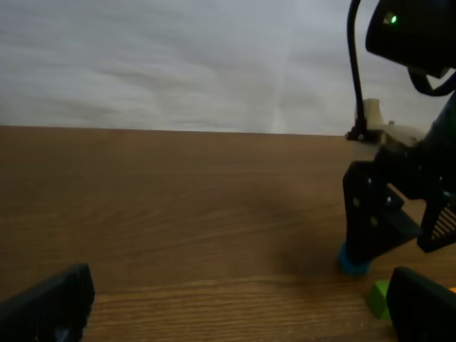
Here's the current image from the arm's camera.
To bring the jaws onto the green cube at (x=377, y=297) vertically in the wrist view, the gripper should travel 17.4 cm down.
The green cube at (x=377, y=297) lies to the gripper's right.
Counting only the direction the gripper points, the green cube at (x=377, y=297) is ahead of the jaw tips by 15.1 cm.
